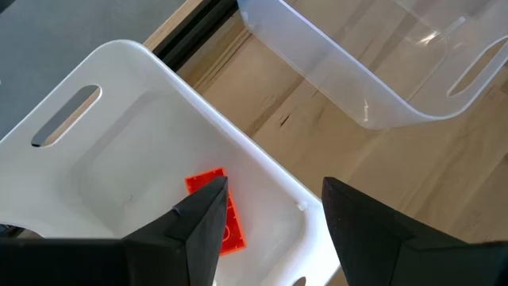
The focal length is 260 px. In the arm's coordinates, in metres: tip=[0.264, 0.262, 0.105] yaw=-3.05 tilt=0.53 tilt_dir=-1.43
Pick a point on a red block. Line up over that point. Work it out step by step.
Red block: at (233, 241)
Going straight down, the gripper lands at: (272, 191)
Offset right in the picture ≈ -0.032 m
Offset up in the picture ≈ -0.039 m
Picture right, in the arm's axes = (cos(yaw), sin(yaw)) = (cos(-3.05), sin(-3.05)) = (-0.996, -0.091)
Picture up, in the arm's axes = (-sin(yaw), cos(yaw)) = (0.091, -0.996)
Move = offset right × picture right + offset up × picture up = -0.032 × (-0.996, -0.091) + (-0.039) × (0.091, -0.996) = (0.028, 0.042) m
Target = tip + move = (0.264, 0.262) + (0.028, 0.042) = (0.292, 0.304) m
Distance to move = √(0.028² + 0.042²) = 0.050 m
Lined up already (within 0.02 m)? 0.050 ≥ 0.02, so no
